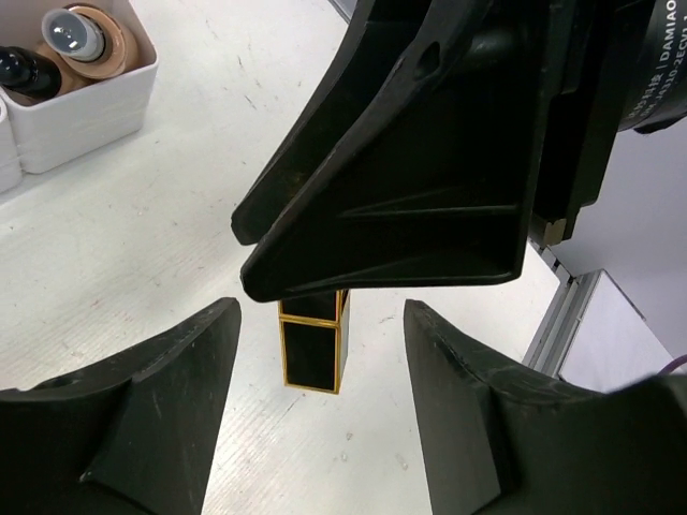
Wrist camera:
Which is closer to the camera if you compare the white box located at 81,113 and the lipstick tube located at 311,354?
the lipstick tube
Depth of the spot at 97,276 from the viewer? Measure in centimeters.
about 27.3 centimeters
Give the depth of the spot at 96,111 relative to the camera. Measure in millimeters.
about 259 millimeters
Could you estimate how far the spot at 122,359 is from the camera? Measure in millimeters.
about 89 millimeters
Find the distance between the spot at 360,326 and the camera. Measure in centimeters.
about 35.6 centimeters
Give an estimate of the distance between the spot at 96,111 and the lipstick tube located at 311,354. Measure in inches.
about 8.6 inches
